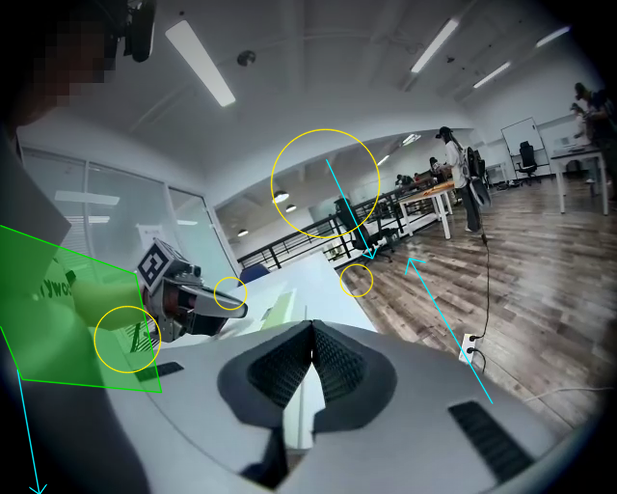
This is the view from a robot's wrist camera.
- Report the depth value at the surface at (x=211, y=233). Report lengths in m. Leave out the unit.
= 2.13
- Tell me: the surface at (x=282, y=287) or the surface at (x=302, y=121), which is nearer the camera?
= surface at (x=282, y=287)
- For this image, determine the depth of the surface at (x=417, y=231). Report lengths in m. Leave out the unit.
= 2.48
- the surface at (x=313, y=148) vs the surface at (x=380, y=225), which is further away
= surface at (x=313, y=148)
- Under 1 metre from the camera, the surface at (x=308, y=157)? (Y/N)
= N
